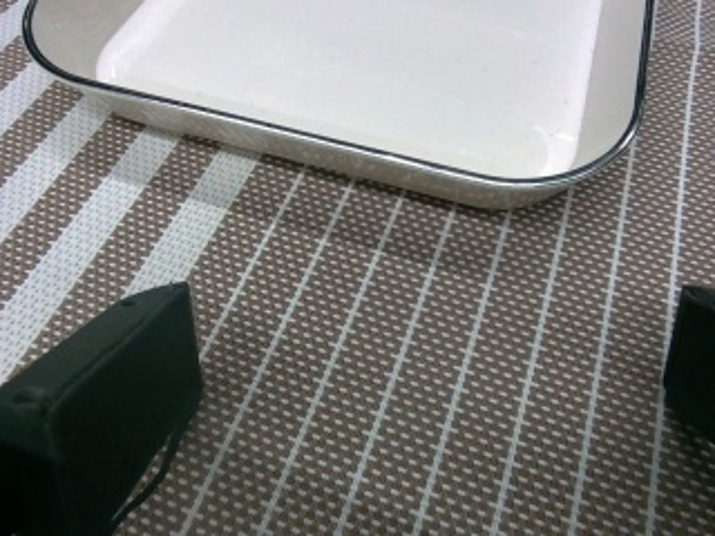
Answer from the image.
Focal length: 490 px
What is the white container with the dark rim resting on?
It is resting on a brown and white striped woven mat.
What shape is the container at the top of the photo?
Rectangular with rounded corners
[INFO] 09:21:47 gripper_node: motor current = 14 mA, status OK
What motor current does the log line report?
14 mA
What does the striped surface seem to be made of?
Woven fabric or plastic
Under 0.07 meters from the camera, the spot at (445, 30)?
No
